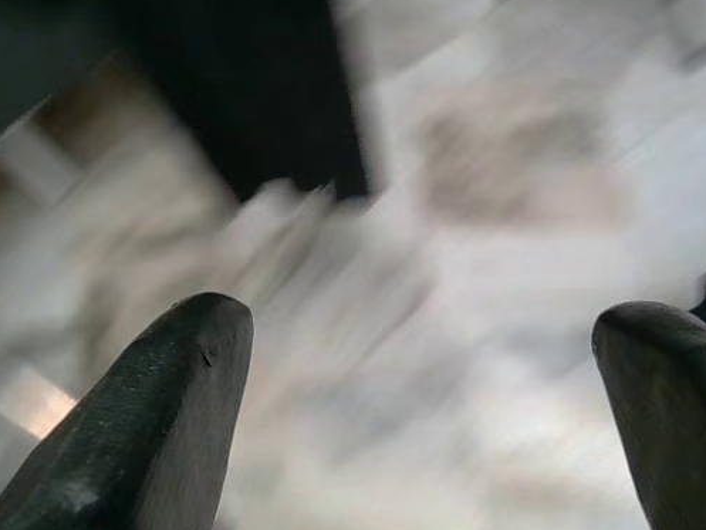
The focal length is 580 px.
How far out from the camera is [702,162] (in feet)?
2.782

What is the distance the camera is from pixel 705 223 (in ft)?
2.636

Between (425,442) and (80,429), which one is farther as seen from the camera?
(425,442)

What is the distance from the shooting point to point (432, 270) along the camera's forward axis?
870 millimetres

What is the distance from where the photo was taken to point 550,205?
87.5cm

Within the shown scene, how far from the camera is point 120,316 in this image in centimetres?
96.8

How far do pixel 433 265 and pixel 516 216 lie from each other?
14.9 centimetres

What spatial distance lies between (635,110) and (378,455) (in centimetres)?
68.6

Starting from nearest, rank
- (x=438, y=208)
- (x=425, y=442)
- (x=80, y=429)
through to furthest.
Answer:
(x=80, y=429), (x=425, y=442), (x=438, y=208)

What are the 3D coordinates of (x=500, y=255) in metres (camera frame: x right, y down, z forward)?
(0.223, -0.014, 0.855)

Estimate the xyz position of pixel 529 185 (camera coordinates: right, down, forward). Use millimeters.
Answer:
(280, -125, 903)

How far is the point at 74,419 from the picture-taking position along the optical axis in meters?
0.063

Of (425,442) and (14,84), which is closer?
(425,442)

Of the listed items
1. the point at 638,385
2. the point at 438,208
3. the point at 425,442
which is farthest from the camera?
the point at 438,208

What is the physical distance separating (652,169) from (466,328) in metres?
0.385

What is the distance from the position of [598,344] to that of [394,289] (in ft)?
2.535

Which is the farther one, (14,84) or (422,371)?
(14,84)

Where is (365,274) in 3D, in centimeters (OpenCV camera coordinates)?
(2.2, 1.6, 89.7)

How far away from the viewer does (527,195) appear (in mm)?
894

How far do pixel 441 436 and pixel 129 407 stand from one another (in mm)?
730

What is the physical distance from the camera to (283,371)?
33.49 inches

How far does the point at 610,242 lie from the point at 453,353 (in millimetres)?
284

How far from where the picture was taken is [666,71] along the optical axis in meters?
0.950
